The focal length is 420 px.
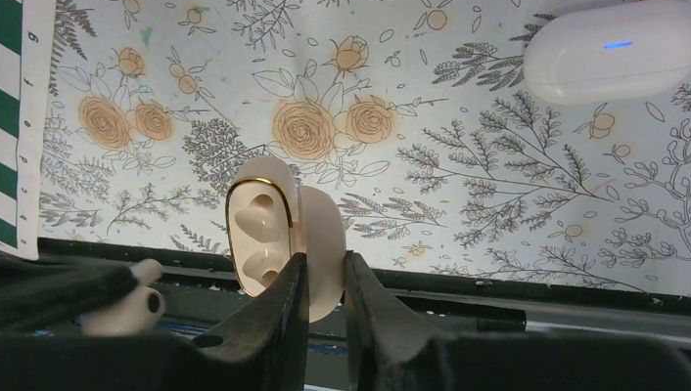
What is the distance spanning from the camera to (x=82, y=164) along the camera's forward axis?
318 mm

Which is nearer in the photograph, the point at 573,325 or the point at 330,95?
the point at 330,95

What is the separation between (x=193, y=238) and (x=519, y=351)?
1.090ft

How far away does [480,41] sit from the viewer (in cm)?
21.2

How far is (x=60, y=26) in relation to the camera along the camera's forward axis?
25.7 centimetres

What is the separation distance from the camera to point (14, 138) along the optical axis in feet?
1.037

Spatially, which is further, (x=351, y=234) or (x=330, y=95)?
(x=351, y=234)

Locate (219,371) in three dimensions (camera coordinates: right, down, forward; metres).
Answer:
(-0.013, 0.018, 0.041)

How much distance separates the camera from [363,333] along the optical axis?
7.7cm

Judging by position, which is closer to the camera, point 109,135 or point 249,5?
point 249,5

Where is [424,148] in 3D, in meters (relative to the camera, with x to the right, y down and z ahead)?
(0.045, -0.027, 0.249)

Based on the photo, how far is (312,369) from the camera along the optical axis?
1.290 feet

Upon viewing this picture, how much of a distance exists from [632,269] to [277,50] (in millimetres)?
250

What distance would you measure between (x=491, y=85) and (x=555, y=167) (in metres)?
0.060

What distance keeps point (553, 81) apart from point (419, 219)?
0.382 feet

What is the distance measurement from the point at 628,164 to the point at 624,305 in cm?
11.1

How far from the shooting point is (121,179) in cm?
31.7

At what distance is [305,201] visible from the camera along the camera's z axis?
0.450 feet

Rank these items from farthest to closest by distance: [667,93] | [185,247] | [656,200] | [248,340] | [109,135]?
1. [185,247]
2. [109,135]
3. [656,200]
4. [667,93]
5. [248,340]

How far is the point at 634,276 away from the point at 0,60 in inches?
17.24

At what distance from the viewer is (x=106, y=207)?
0.339 metres

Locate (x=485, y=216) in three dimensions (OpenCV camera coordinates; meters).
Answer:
(0.087, 0.013, 0.265)

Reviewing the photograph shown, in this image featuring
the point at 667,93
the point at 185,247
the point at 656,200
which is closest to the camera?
the point at 667,93
